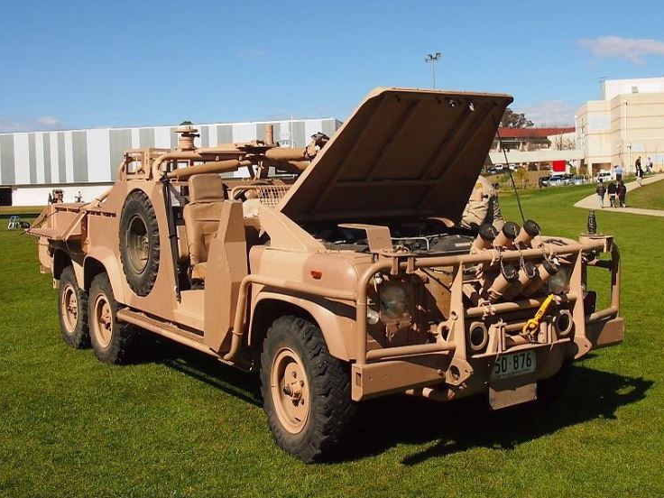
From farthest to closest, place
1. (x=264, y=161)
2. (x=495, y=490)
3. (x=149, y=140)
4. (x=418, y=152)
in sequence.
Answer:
1. (x=149, y=140)
2. (x=264, y=161)
3. (x=418, y=152)
4. (x=495, y=490)

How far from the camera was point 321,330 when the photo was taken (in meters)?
4.96

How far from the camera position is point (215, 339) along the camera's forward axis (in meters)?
5.98

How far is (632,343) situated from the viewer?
8.72 m

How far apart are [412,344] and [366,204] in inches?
72.9

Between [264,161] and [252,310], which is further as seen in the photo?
[264,161]

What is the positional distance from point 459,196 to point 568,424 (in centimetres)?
212

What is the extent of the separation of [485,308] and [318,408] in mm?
1202

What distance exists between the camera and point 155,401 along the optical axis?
6849 mm

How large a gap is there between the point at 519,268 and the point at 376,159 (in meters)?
1.47

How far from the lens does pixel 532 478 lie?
16.4 ft

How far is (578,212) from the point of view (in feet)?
117

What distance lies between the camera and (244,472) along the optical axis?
5.18 meters

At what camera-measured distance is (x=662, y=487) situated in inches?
191

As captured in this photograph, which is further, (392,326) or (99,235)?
(99,235)

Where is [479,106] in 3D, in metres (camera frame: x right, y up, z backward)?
(1.11, 1.07, -6.14)

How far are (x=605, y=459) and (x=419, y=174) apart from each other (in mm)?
2639

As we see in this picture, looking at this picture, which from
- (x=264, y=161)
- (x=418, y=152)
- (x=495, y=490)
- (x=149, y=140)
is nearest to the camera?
(x=495, y=490)

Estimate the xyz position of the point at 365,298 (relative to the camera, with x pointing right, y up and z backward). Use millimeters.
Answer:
(188, -273, -4520)

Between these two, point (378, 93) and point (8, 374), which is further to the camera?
point (8, 374)

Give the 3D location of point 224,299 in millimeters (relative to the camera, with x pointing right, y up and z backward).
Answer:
(-770, -358, -5808)

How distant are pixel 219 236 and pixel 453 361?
1.95 m

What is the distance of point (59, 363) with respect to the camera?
330 inches
